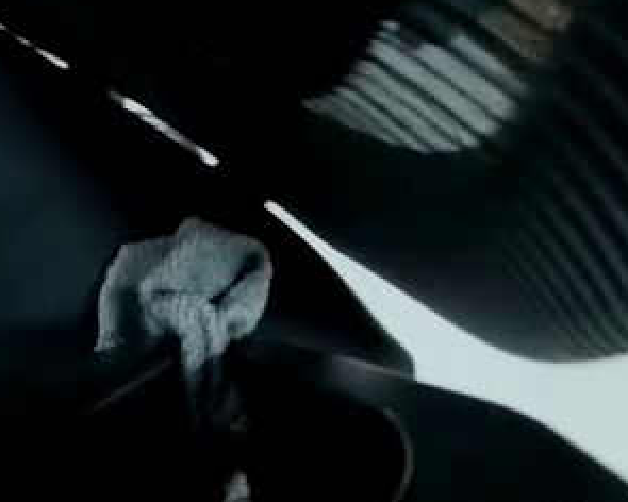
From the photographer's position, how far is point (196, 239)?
0.361ft

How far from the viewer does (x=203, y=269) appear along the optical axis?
0.11m

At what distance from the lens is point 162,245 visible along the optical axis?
10.8 centimetres

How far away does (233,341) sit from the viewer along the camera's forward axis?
111 mm

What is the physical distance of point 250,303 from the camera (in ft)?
0.38

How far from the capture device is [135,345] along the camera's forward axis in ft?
0.30

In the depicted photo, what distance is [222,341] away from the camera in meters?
0.11

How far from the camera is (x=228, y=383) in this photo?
109 millimetres

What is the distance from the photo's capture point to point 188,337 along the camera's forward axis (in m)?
0.10
